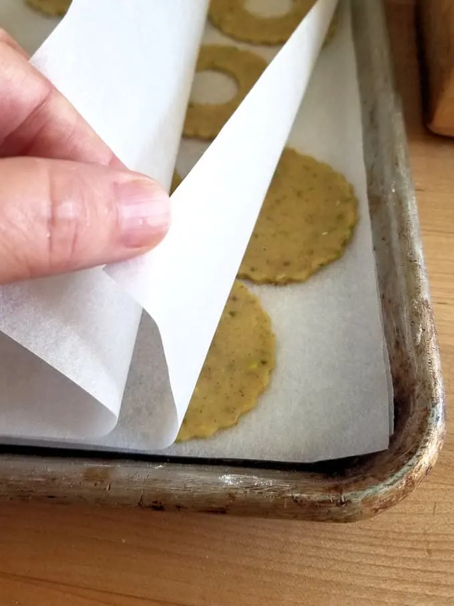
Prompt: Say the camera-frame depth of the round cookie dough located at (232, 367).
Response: Roughly 34.4 cm.

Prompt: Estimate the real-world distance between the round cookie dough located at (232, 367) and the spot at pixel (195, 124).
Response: Roughly 12.0 cm.

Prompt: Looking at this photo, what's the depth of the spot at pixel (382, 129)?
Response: Roughly 38.3 cm.

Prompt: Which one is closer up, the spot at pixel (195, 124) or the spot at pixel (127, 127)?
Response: The spot at pixel (127, 127).

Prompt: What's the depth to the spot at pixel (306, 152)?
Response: Roughly 40.4 cm.

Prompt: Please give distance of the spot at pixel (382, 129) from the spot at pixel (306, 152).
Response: Roughly 3.6 cm.

